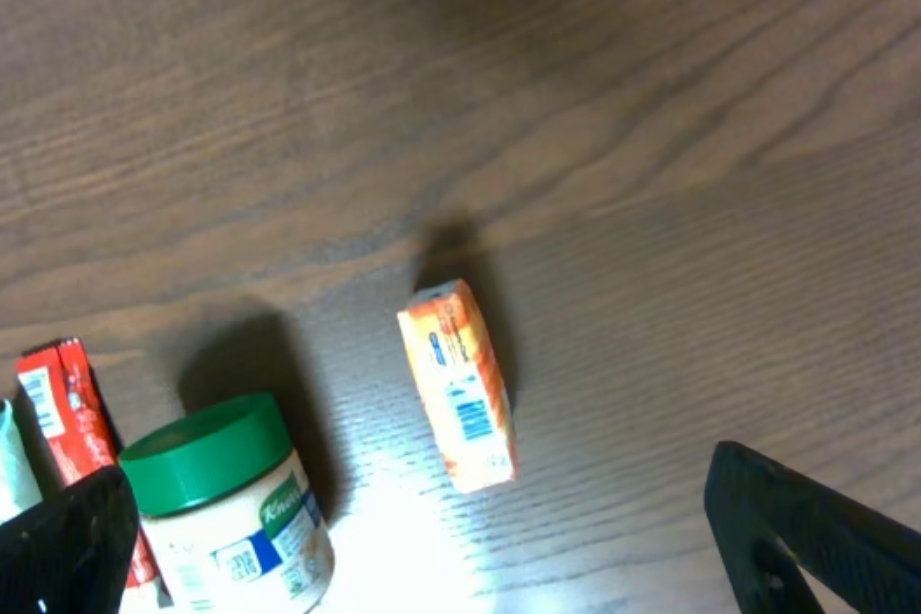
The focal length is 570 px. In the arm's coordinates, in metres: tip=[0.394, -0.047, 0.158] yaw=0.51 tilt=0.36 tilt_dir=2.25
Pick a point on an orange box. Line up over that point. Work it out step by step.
Orange box: pixel (452, 360)
Going straight down, the gripper lands at: (426, 369)
Gap right in the image ≈ 0.010 m
Gap up in the image ≈ 0.004 m
Image right, in the arm's axes = (cos(yaw), sin(yaw)) = (cos(0.51), sin(0.51)) = (0.873, 0.488)
Image up, in the arm's axes = (-sin(yaw), cos(yaw)) = (-0.488, 0.873)
Move = gap right × image right + gap up × image up = 0.010 × (0.873, 0.488) + 0.004 × (-0.488, 0.873) = (0.007, 0.008) m
Goal = tip + move = (0.394, -0.047) + (0.007, 0.008) = (0.401, -0.039) m
Length of the move = √(0.007² + 0.008²) = 0.011 m
Lined up already (within 0.02 m)? 0.011 < 0.02, so yes
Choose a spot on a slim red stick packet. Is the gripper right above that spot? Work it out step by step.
Slim red stick packet: pixel (53, 368)
Going straight down, the gripper lands at: (426, 369)
Gap right in the image ≈ -0.180 m
Gap up in the image ≈ -0.014 m
Image right, in the arm's axes = (cos(yaw), sin(yaw)) = (cos(0.51), sin(0.51)) = (0.873, 0.488)
Image up, in the arm's axes = (-sin(yaw), cos(yaw)) = (-0.488, 0.873)
Move = gap right × image right + gap up × image up = -0.180 × (0.873, 0.488) + (-0.014) × (-0.488, 0.873) = (-0.150, -0.100) m
Goal = tip + move = (0.394, -0.047) + (-0.150, -0.100) = (0.244, -0.147) m
Length of the move = √((-0.150)² + (-0.100)²) = 0.180 m
Lined up (within 0.02 m)? 0.180 ≥ 0.02, so no
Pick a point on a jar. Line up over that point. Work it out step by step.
Jar: pixel (231, 518)
Going straight down, the gripper lands at: (426, 369)
Gap right in the image ≈ -0.072 m
Gap up in the image ≈ -0.056 m
Image right, in the arm's axes = (cos(yaw), sin(yaw)) = (cos(0.51), sin(0.51)) = (0.873, 0.488)
Image up, in the arm's axes = (-sin(yaw), cos(yaw)) = (-0.488, 0.873)
Move = gap right × image right + gap up × image up = -0.072 × (0.873, 0.488) + (-0.056) × (-0.488, 0.873) = (-0.036, -0.084) m
Goal = tip + move = (0.394, -0.047) + (-0.036, -0.084) = (0.358, -0.131) m
Length of the move = √((-0.036)² + (-0.084)²) = 0.091 m
Lined up already (within 0.02 m)? 0.091 ≥ 0.02, so no
